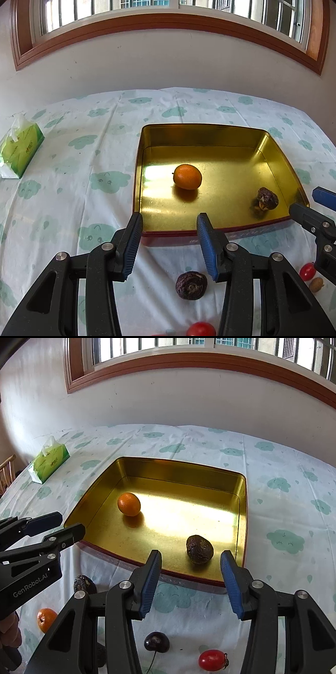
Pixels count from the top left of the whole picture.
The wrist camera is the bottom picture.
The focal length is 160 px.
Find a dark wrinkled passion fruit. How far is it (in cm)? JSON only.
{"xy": [199, 550], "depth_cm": 18.4}
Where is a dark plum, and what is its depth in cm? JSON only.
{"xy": [156, 642], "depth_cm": 12.1}
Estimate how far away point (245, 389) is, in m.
0.42
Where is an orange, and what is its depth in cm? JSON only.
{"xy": [129, 504], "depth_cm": 22.2}
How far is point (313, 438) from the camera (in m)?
0.45
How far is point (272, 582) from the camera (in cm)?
18.1
